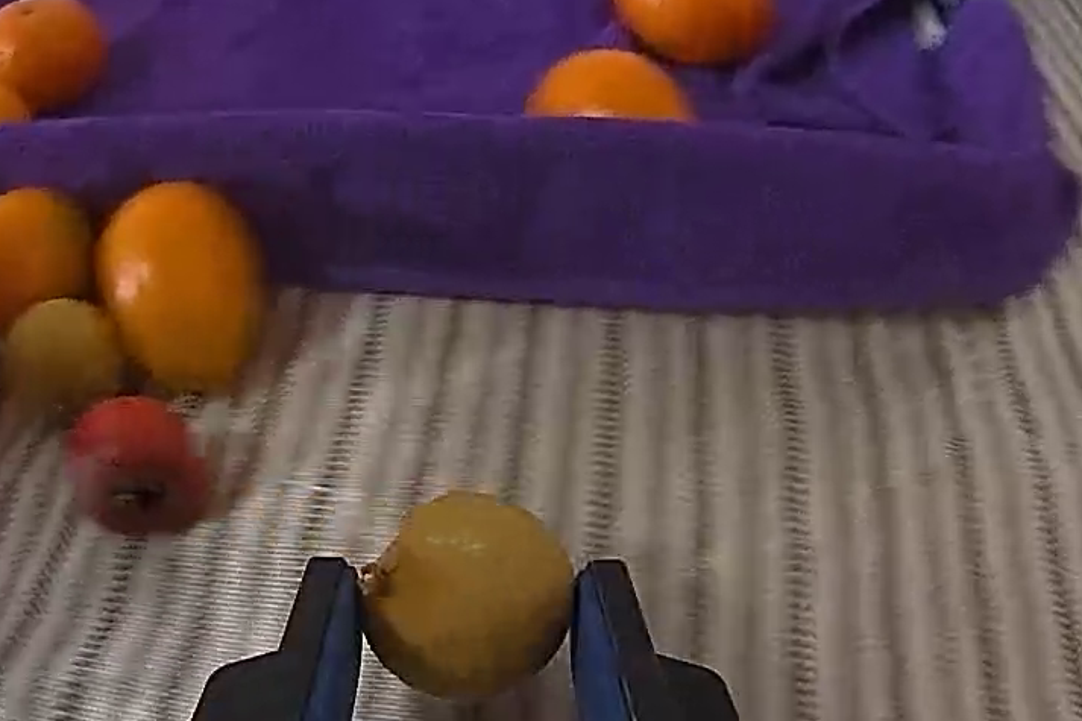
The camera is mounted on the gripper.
(1) compared to the small yellow-green fruit at (62,352), is the small yellow fruit at (472,595) closer to or farther from the camera?
(A) farther
(B) closer
Solution: B
(2) Compared with the small yellow fruit at (472,595), is the small yellow-green fruit at (62,352) on the right or the left in the picture?
(A) left
(B) right
Solution: A
(3) Down or up in the picture: which way must the small yellow-green fruit at (62,352) go to end up at the small yellow fruit at (472,595)?
(A) up
(B) down
Solution: B
(4) Vertically in the frame, which direction is the small red fruit at (138,463) from the small yellow fruit at (472,595): down or up?
(A) up
(B) down
Solution: A
(5) The small red fruit at (138,463) is where the small yellow fruit at (472,595) has to end up. Which way does it move, left or right?
(A) right
(B) left
Solution: B
(6) Would the small yellow fruit at (472,595) be too wide for fingers opened to 46 mm?
(A) Yes
(B) No
Solution: B
